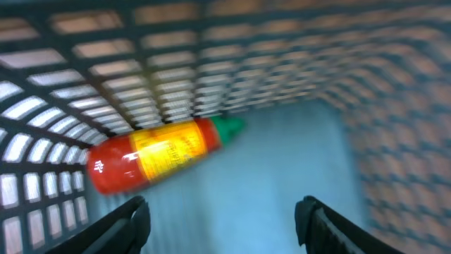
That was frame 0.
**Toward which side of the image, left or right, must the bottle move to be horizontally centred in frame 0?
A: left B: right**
B

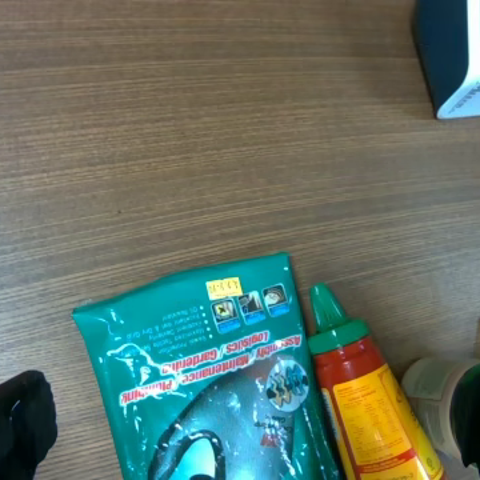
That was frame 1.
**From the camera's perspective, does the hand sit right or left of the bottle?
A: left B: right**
A

